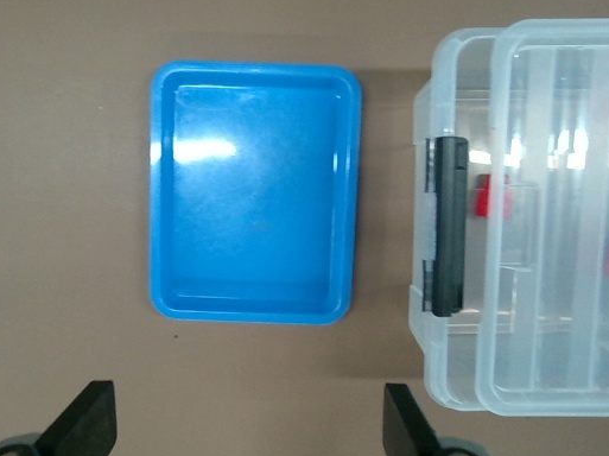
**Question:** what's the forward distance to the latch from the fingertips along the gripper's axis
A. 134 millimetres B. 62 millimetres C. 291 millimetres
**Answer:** C

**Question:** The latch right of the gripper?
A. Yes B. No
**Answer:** A

